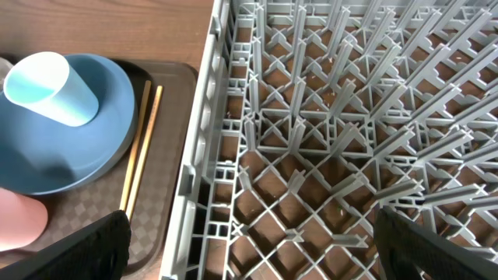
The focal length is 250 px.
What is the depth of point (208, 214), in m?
0.299
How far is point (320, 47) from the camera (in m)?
0.387
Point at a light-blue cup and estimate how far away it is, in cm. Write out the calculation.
Pixel: (45, 88)
Edges: (42, 115), (65, 60)
Apparent span = √((65 - 42)² + (115 - 60)²) = 60 px
Real span ≈ 7.3 cm
Distance from the camera = focal length · real span / apparent span = 250 · 7.3 / 60 = 30.4 cm
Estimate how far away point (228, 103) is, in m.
0.365
